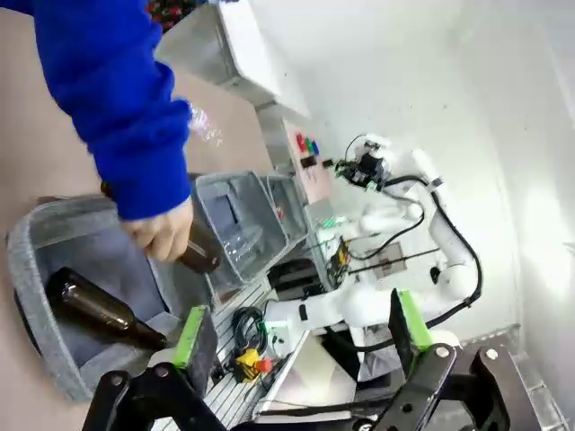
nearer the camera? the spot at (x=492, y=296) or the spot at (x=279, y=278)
spot at (x=279, y=278)
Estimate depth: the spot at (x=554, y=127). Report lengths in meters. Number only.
1.63
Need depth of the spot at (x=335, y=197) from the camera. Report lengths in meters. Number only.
3.52
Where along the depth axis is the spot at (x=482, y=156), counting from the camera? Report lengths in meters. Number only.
2.92
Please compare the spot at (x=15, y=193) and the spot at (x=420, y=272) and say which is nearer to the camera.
spot at (x=15, y=193)
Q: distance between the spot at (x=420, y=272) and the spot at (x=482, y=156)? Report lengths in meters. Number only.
1.39
